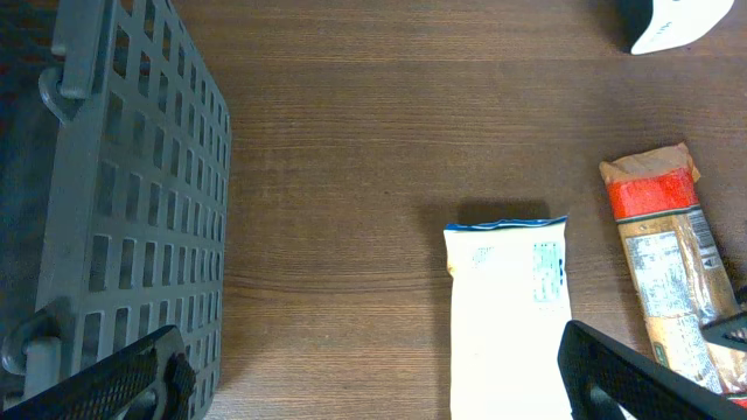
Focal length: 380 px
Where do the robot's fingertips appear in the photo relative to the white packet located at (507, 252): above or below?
Below.
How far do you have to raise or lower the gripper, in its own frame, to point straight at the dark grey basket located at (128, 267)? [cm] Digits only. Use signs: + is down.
5.1
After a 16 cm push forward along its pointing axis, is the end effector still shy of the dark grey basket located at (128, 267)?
No.
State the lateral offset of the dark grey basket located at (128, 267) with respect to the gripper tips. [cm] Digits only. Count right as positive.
-14.0
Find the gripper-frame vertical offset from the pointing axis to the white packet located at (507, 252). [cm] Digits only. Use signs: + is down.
13.4
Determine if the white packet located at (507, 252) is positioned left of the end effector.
No.
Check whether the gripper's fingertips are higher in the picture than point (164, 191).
No.
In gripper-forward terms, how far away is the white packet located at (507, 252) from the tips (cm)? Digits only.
25.5
